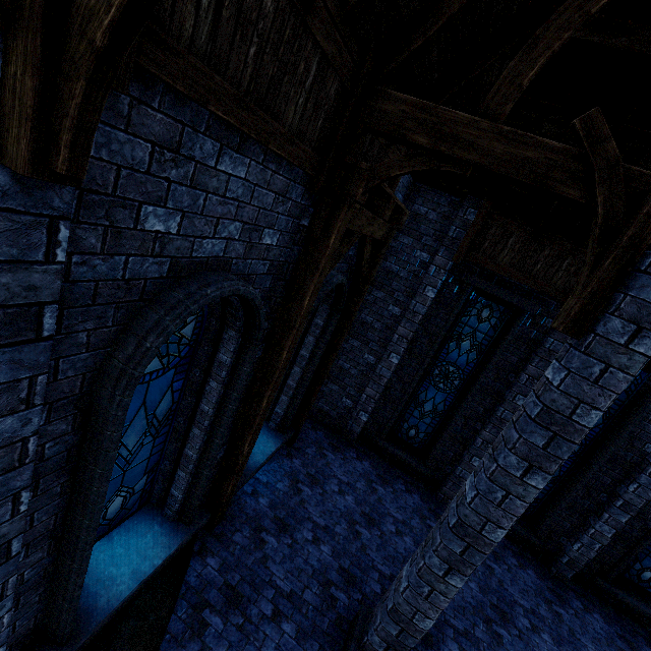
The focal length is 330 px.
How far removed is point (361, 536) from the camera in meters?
6.80

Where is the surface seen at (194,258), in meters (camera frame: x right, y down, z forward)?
(-1.09, -0.56, 2.73)

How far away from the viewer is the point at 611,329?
2922 mm

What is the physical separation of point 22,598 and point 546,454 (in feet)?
16.7

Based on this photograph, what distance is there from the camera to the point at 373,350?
8.83m

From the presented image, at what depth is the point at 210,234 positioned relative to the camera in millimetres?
2742

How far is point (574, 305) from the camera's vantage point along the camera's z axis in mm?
3111

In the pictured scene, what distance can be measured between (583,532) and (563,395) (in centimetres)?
721

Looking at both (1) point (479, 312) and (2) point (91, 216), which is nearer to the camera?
(2) point (91, 216)

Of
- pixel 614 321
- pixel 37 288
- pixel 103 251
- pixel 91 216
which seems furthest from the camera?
pixel 614 321

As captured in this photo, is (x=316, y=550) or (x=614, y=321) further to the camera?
(x=316, y=550)

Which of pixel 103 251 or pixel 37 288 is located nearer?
pixel 37 288

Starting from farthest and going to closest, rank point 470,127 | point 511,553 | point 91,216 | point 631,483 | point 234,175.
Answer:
1. point 511,553
2. point 631,483
3. point 470,127
4. point 234,175
5. point 91,216

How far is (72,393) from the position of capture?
7.61ft

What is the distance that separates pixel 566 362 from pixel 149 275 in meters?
3.81

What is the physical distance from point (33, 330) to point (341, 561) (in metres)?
6.47

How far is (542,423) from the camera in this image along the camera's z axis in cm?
325

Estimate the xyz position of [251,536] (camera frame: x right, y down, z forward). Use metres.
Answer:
(-1.33, 3.81, 5.88)

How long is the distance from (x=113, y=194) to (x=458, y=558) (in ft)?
15.9

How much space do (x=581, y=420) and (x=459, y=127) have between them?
3.12 metres

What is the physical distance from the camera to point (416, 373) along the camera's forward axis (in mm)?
8617

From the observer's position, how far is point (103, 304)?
2.19m

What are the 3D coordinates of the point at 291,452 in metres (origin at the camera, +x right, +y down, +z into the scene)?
(-0.86, 3.19, 8.20)
